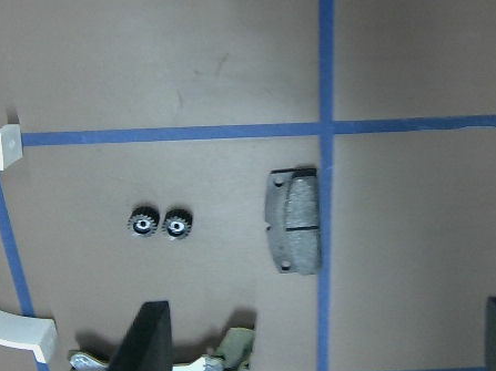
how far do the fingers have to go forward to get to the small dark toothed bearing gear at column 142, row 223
0.228 metres.
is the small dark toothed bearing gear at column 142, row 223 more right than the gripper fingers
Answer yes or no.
No
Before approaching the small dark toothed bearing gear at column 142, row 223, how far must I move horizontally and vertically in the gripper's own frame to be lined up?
Left: 0.123 metres, down: 0.043 metres.
